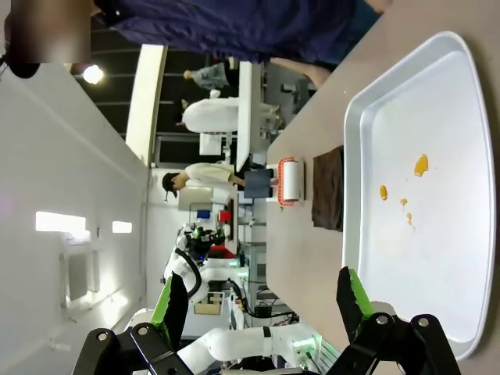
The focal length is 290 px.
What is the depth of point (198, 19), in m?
0.552
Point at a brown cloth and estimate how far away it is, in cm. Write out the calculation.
Pixel: (326, 212)
Edges: (327, 152), (327, 229)
Apparent span = 229 - 152 = 77 px
Actual span ≈ 16.8 cm
Distance = focal length * actual span / apparent span = 290 * 16.8 / 77 = 63.3 cm
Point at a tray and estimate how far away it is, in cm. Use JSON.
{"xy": [427, 265], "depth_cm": 29.2}
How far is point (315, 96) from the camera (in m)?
0.703
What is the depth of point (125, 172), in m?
4.659
